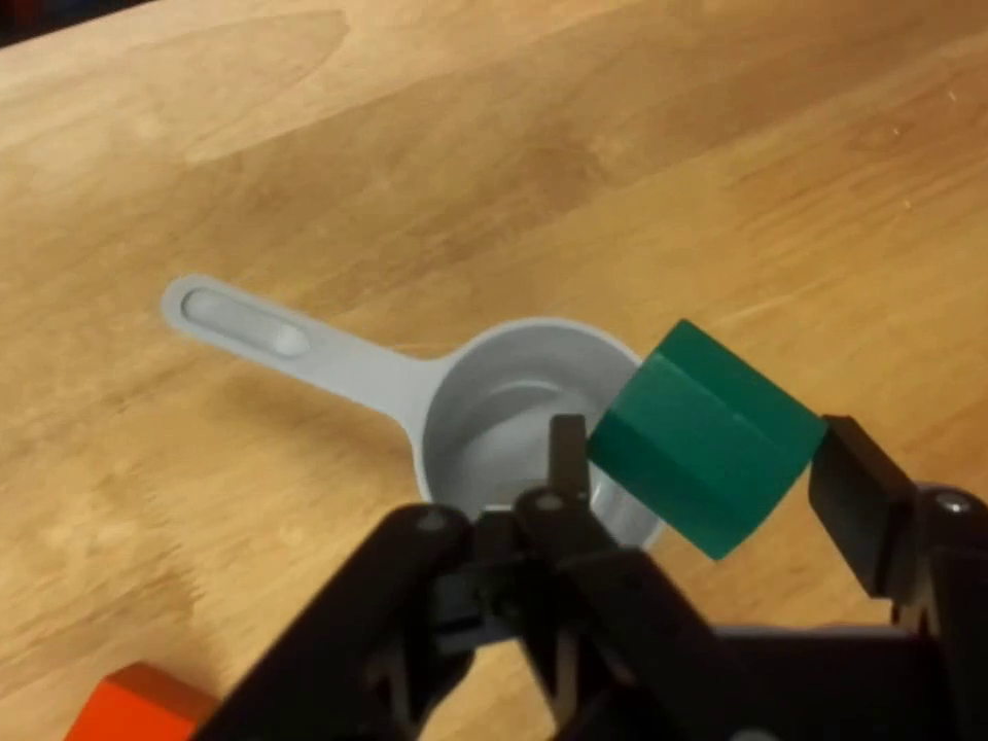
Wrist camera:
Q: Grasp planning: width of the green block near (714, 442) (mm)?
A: Around 39 millimetres, I'd say.
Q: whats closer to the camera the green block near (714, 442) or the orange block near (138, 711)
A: The green block is the nearer one.
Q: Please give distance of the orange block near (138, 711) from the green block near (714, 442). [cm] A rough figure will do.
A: Best guess: 20 centimetres.
